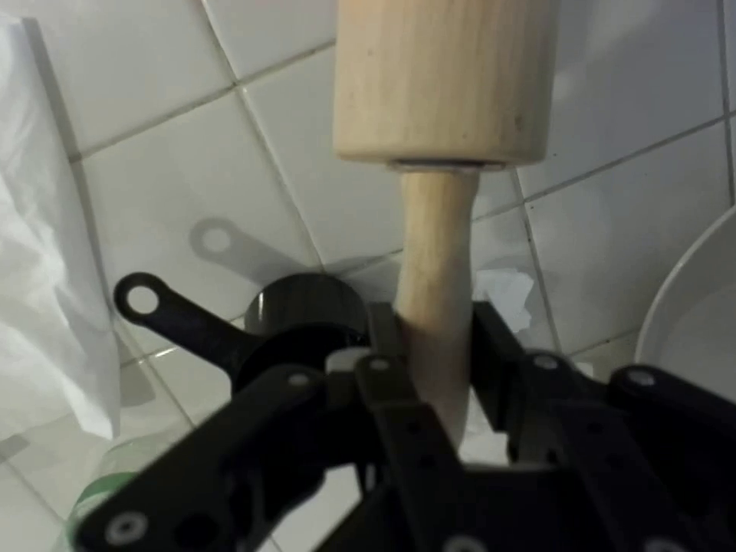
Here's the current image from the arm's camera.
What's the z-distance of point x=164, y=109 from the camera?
roughly 254mm
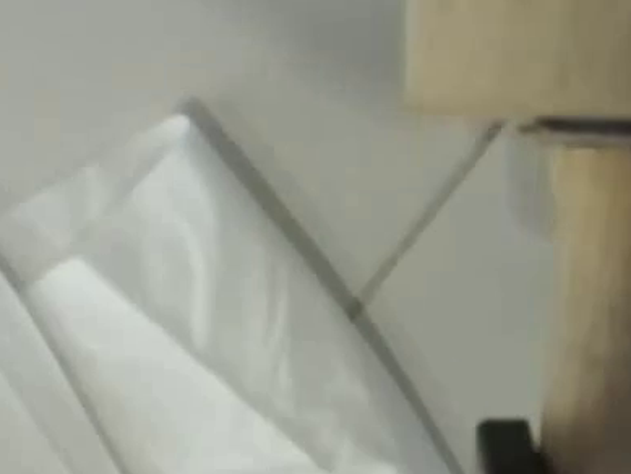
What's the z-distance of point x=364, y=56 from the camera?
roughly 249mm
